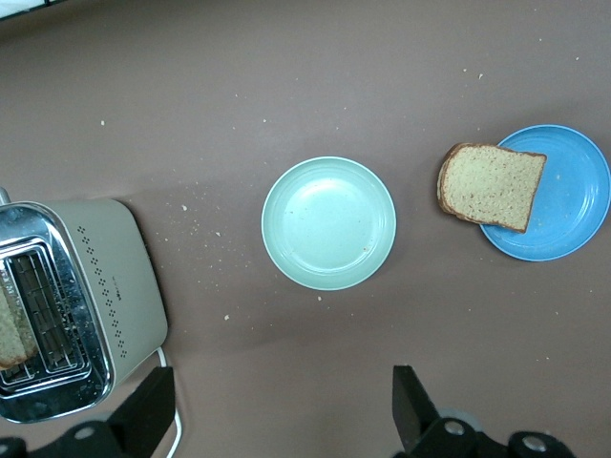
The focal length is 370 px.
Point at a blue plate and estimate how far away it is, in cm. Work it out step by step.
Pixel: (571, 199)
Endpoints: (535, 261), (564, 127)
Size in pixels = sqrt((564 - 535)**2 + (261 - 127)**2) = 137 px
Real size ~ 19.6 cm
Depth = focal length * real size / size in pixels = 370 * 19.6 / 137 = 52.9 cm
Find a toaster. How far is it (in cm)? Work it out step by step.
Pixel: (77, 269)
Endpoints: (83, 200), (83, 408)
Size in pixels = 408 - 200 = 208 px
Real size ~ 25.0 cm
Depth = focal length * real size / size in pixels = 370 * 25.0 / 208 = 44.5 cm
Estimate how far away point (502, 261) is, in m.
0.568
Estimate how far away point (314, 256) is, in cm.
56.9
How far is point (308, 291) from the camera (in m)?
0.581
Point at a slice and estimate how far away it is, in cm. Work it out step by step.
Pixel: (489, 181)
Endpoints: (439, 173), (535, 194)
Size in pixels = sqrt((535 - 439)**2 + (194 - 173)**2) = 98 px
Real size ~ 14.2 cm
Depth = focal length * real size / size in pixels = 370 * 14.2 / 98 = 53.6 cm
